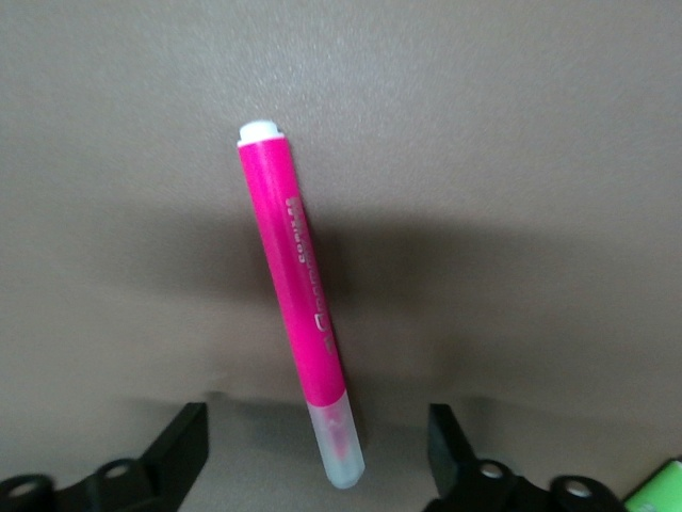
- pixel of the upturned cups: not in the image
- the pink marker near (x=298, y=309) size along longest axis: 13.9 centimeters
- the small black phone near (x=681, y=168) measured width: not in the image
